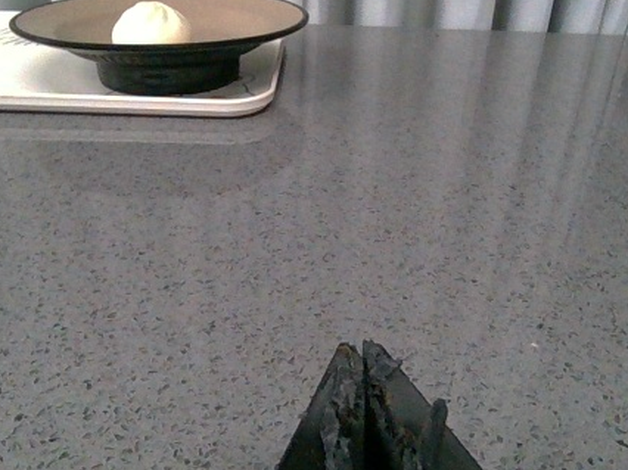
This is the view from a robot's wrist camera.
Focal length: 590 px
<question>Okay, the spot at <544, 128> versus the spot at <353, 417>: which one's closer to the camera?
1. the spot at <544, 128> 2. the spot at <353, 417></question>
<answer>2. the spot at <353, 417></answer>
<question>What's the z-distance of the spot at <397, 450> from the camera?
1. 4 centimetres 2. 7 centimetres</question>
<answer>2. 7 centimetres</answer>
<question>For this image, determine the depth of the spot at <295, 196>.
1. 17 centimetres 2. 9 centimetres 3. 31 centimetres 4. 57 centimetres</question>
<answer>3. 31 centimetres</answer>
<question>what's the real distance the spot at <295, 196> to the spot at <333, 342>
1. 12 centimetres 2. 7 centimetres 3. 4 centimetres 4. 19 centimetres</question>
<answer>1. 12 centimetres</answer>
